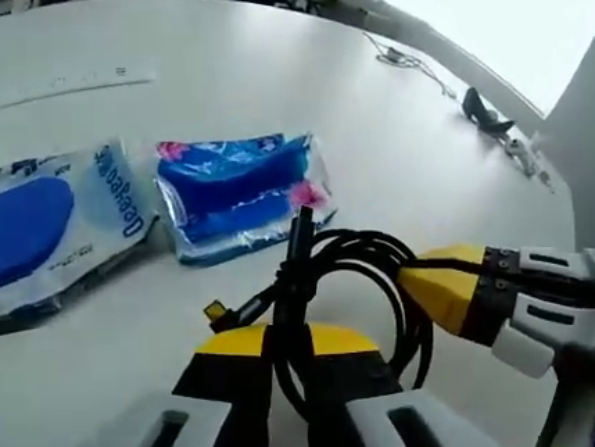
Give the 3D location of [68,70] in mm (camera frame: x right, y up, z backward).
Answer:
(-293, 192, -252)

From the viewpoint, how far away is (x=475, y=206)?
36.8 centimetres

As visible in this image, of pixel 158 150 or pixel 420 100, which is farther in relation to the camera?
pixel 420 100

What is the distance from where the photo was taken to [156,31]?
0.394 m

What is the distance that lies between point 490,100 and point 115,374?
2171mm

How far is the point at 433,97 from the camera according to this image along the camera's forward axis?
2.208 ft

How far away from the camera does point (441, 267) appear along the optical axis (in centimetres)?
14.1

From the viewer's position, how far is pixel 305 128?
32.5 centimetres

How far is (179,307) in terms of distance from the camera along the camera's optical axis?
0.156m

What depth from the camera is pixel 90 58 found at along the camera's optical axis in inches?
11.10

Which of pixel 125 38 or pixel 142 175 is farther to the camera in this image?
pixel 125 38

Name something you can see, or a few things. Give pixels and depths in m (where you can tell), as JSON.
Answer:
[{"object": "thin white strip", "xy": [49, 92], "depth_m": 0.216}, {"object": "blue wrapped pack", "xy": [239, 192], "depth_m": 0.209}, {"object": "cord", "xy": [419, 65]}, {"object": "coiled black cable", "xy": [364, 249]}, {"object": "blue oval sponge", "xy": [14, 233]}, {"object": "white table", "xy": [222, 53], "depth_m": 0.399}]

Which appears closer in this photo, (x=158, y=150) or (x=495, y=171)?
(x=158, y=150)

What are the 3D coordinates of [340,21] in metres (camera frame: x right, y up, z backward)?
(0.379, 1.614, -1.949)

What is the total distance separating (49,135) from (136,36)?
292 mm

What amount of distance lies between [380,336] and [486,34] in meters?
2.218

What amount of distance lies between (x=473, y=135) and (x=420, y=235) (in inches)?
19.80

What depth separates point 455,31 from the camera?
5.129 feet
